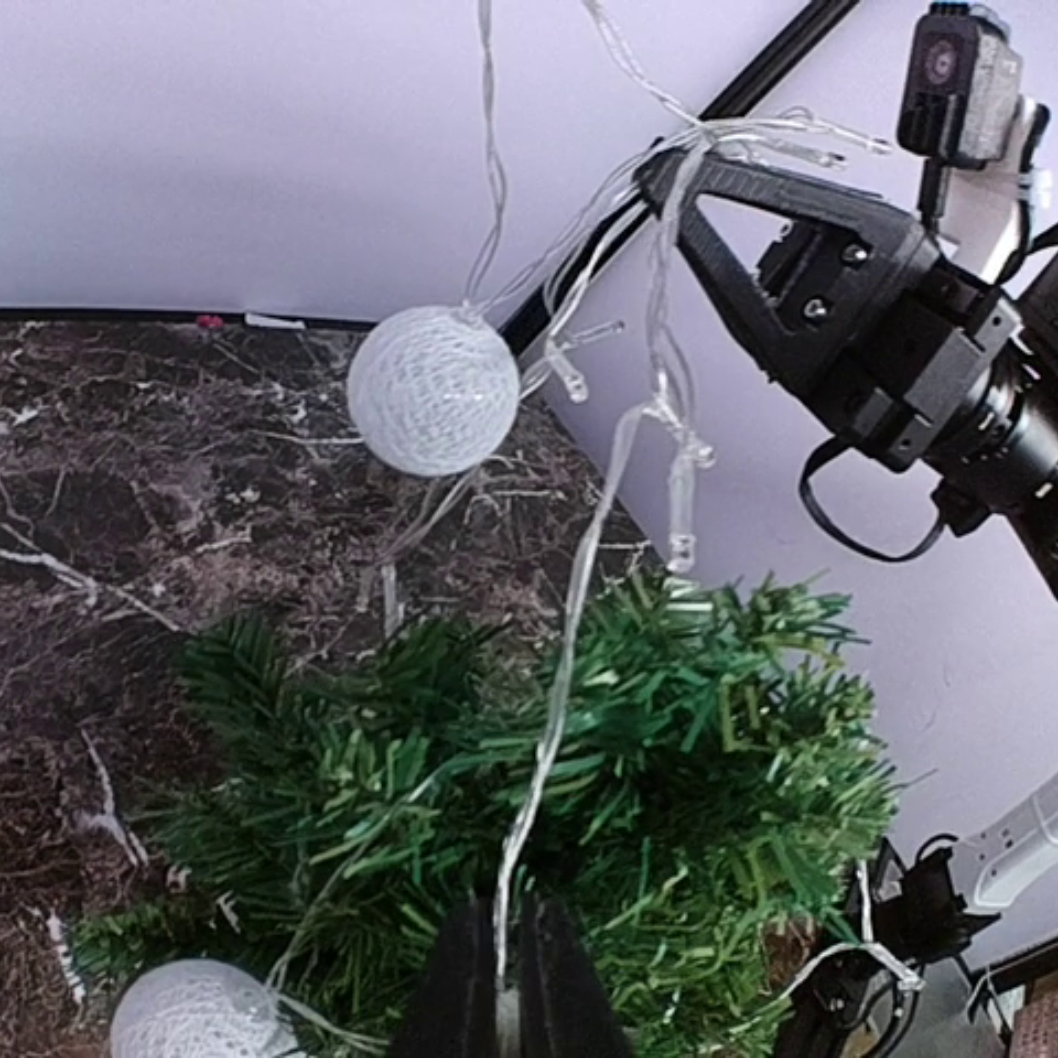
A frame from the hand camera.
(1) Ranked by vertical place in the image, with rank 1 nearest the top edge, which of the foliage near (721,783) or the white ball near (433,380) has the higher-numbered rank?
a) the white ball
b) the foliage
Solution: b
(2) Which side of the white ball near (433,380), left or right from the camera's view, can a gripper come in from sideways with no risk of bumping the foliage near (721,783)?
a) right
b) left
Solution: b
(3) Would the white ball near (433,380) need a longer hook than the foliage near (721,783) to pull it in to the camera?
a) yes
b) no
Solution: a
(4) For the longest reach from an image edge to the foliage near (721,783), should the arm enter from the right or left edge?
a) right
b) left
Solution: b
